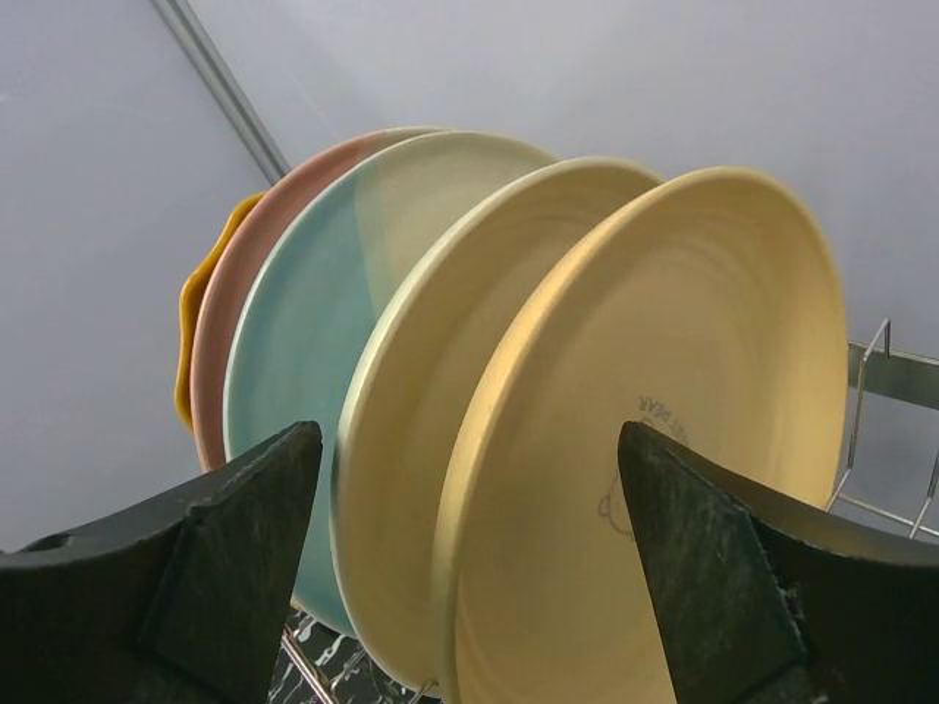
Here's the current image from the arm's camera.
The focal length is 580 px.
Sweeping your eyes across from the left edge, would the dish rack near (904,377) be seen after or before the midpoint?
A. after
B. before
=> A
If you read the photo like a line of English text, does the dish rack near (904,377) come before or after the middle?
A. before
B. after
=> B
